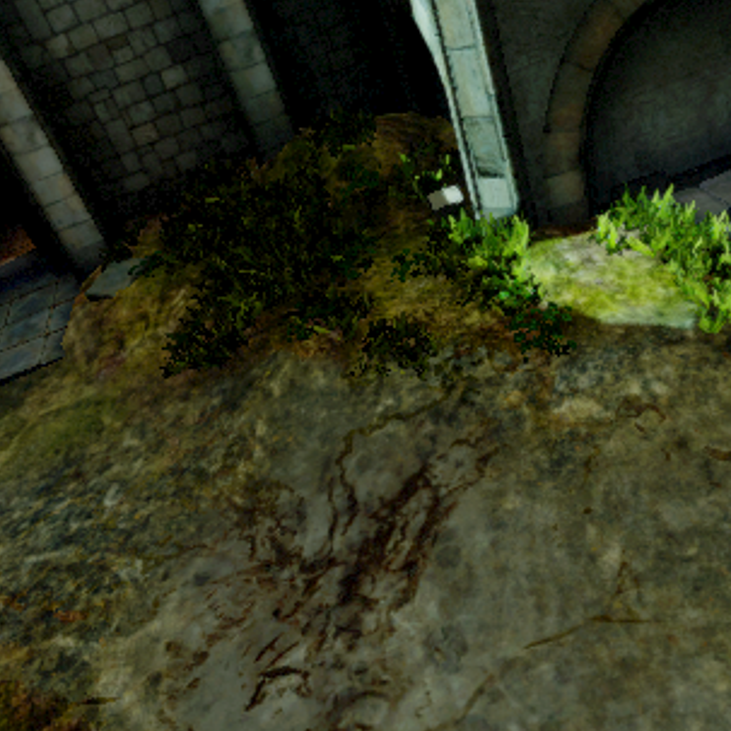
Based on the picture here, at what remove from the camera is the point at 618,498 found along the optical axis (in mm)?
5789

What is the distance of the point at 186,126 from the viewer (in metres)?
12.0

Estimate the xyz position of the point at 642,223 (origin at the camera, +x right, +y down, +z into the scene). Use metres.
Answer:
(2.84, -1.44, 7.84)

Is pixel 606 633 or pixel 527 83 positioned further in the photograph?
pixel 527 83

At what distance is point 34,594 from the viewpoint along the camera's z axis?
7011mm

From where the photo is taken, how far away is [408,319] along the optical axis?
785cm

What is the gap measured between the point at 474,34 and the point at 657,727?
5973 millimetres

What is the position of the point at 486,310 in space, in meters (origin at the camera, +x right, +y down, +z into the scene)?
(1.19, -0.53, 7.55)

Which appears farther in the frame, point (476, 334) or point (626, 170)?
point (626, 170)

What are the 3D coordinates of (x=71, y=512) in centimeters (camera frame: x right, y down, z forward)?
(-294, 149, 779)

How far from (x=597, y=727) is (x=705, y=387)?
2.89 m

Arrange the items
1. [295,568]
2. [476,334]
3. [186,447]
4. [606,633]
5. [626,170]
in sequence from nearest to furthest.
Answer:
1. [606,633]
2. [295,568]
3. [476,334]
4. [186,447]
5. [626,170]

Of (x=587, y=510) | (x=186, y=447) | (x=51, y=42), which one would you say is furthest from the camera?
(x=51, y=42)

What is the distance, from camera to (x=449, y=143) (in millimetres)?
10615

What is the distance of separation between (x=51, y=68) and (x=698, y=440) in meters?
10.1

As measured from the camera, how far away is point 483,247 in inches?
316

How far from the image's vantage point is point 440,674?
5169 mm

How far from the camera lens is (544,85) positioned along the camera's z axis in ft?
25.4

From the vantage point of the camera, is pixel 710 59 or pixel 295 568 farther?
pixel 710 59

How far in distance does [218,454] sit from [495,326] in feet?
9.82

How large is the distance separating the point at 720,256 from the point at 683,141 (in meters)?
2.22

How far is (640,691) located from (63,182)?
10067mm

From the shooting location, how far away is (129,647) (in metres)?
6.19
